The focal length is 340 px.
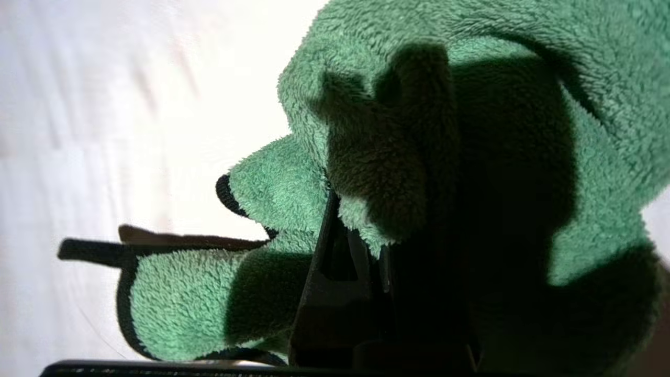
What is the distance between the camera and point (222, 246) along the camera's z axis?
0.483 ft

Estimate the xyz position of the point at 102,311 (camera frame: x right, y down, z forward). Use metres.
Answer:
(-0.112, 0.057, 0.160)

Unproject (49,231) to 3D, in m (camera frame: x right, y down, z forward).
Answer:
(-0.134, 0.018, 0.156)

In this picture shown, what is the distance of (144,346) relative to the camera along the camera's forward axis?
5.62 inches

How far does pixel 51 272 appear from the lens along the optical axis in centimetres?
16.0

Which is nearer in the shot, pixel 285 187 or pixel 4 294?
pixel 285 187

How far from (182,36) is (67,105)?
0.203ft

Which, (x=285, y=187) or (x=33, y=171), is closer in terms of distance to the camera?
(x=285, y=187)

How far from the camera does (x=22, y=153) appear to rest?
0.151m

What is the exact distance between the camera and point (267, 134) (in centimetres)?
13.2

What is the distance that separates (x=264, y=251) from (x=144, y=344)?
0.067 m

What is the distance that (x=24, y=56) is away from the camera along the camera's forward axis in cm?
14.3

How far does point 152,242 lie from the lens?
0.497 feet

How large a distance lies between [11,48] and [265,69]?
0.375ft

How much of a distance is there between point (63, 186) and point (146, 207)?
0.138ft

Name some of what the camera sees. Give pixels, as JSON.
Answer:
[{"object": "cloth", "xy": [445, 104]}]

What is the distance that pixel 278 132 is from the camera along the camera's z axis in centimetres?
13.1
